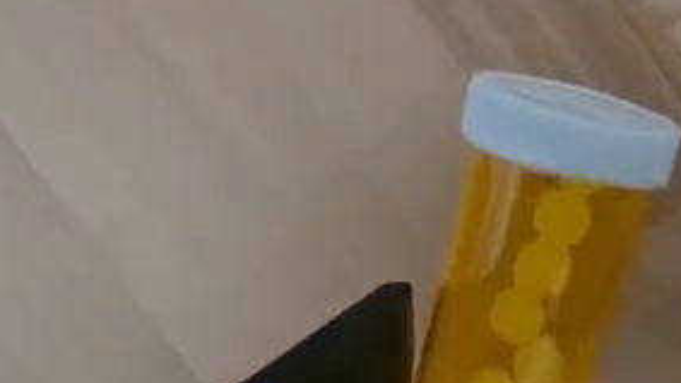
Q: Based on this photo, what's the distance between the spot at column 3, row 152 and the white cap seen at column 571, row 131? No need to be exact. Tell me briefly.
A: approx 10 cm
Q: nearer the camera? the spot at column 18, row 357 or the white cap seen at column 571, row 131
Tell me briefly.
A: The white cap seen at column 571, row 131 is closest.
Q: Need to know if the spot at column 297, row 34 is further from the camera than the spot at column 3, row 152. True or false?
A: false
